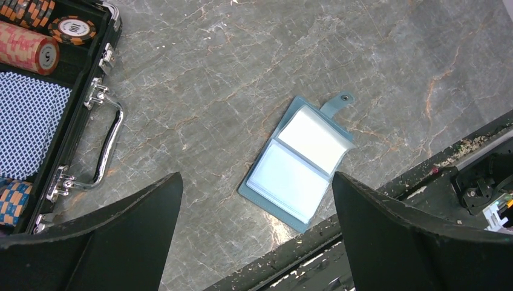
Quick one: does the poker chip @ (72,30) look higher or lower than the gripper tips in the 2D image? Higher.
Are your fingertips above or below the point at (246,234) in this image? Above.
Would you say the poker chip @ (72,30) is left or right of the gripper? Left.
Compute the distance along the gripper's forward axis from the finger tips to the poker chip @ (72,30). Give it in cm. 19 centimeters.
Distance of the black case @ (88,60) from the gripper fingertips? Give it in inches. 9 inches.
